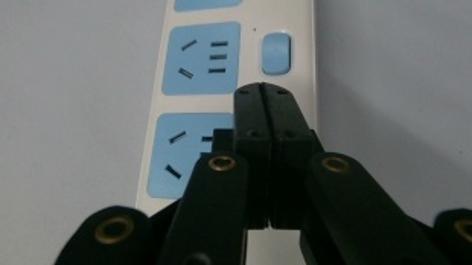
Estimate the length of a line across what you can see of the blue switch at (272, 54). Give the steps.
Actual span ≈ 1.1 cm
Edges: (262, 54), (290, 54)
Apparent span = 290 - 262 = 28 px
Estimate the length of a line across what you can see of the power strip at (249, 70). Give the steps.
Actual span ≈ 7.0 cm
Edges: (158, 58), (315, 80)
Apparent span = √((315 - 158)² + (80 - 58)²) = 159 px
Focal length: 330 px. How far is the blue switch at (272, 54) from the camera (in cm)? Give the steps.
Distance = focal length × actual span / apparent span = 330 × 1.1 / 28 = 13.0 cm
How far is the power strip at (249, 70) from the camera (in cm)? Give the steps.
Distance = focal length × actual span / apparent span = 330 × 7.0 / 159 = 14.5 cm
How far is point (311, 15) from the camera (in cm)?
13.9
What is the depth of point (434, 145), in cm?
13.4
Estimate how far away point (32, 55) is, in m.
0.218
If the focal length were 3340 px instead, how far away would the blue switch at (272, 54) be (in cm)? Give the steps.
Distance = focal length × actual span / apparent span = 3340 × 1.1 / 28 = 131.2 cm
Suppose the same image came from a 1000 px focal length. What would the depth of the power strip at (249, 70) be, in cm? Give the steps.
Distance = focal length × actual span / apparent span = 1000 × 7.0 / 159 = 44.0 cm
